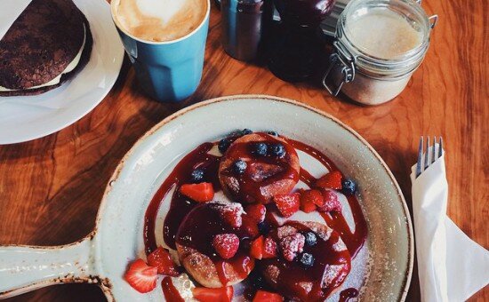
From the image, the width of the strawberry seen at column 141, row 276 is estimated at 2.7 cm.
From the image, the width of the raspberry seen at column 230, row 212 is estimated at 1.8 cm.
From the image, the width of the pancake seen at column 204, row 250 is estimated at 7.2 cm.
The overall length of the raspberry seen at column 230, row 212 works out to 2.9 cm.
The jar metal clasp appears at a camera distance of 70.6 cm.
